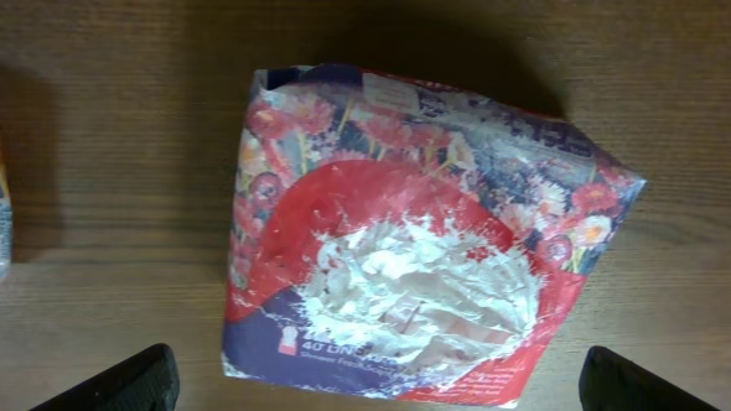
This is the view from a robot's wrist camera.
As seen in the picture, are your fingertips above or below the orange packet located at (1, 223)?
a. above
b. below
b

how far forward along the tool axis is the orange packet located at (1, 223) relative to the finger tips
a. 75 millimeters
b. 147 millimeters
a

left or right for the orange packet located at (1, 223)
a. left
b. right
a

